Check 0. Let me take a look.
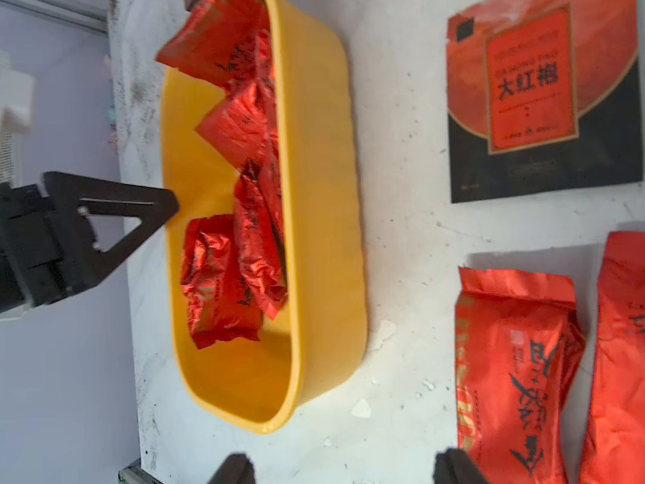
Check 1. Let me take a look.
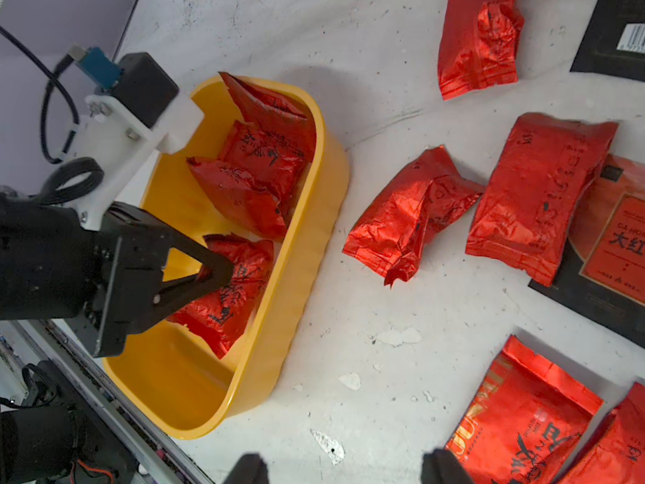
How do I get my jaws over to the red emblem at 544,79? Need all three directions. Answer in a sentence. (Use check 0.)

It's 3.3 inches right, 2.8 inches up and 4.6 inches forward.

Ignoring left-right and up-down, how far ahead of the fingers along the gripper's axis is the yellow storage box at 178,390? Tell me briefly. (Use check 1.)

Close to 7.1 inches.

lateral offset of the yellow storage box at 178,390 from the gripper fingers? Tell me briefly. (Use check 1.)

For the yellow storage box at 178,390: 5.3 inches left.

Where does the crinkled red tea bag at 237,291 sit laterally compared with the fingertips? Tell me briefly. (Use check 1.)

For the crinkled red tea bag at 237,291: 3.3 inches left.

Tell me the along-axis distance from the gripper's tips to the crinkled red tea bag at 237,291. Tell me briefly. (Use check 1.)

7.9 inches along the approach axis.

